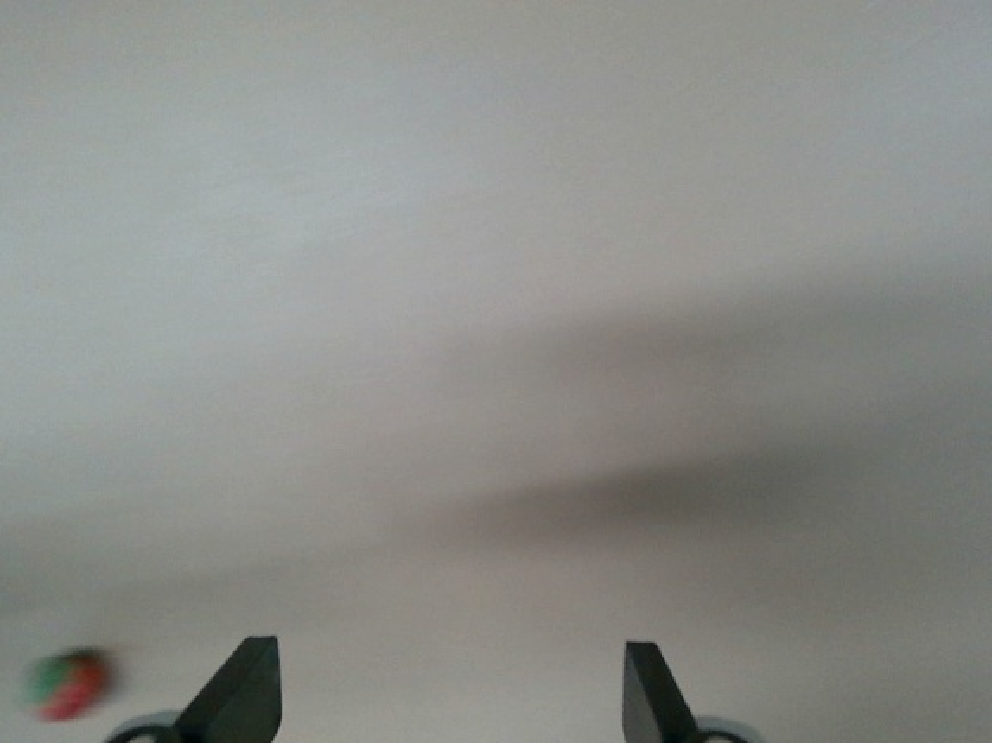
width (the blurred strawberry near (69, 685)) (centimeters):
4.5
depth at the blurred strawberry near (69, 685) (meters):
0.351
